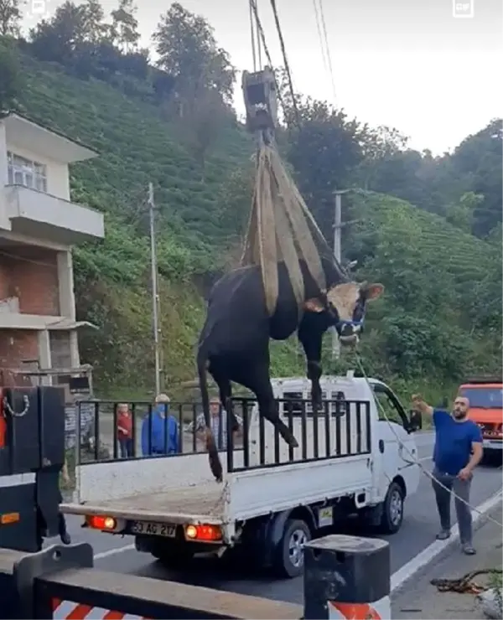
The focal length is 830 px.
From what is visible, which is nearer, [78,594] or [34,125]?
[78,594]

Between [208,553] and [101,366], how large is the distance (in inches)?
804

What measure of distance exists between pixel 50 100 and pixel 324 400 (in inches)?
1978

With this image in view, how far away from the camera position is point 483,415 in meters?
17.9

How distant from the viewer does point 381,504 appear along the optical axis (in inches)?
387

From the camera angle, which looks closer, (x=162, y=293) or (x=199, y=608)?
(x=199, y=608)

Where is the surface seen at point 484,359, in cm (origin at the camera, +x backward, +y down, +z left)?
(-3700, 218, -1039)

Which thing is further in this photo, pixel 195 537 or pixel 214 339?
pixel 195 537

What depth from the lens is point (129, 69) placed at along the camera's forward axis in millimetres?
71750

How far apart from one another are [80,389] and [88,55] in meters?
52.5

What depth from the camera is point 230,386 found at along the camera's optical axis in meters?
4.52

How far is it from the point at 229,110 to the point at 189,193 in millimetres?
8417

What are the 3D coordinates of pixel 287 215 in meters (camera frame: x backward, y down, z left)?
(-4.07, -0.46, -0.17)

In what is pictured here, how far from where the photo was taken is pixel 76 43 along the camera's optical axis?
69562mm

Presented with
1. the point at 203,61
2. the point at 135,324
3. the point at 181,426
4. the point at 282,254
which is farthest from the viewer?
the point at 203,61

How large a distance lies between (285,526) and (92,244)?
81.0 feet

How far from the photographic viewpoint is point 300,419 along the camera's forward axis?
27.5 feet

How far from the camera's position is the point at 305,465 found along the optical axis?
7.88 m

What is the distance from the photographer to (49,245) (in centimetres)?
2497

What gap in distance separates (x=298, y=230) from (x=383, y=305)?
825 inches

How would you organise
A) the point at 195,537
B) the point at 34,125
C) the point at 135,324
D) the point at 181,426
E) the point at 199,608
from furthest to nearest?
1. the point at 135,324
2. the point at 34,125
3. the point at 181,426
4. the point at 195,537
5. the point at 199,608

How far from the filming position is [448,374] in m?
33.6

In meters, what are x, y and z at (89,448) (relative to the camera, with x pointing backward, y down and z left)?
(-9.34, 1.56, 1.82)
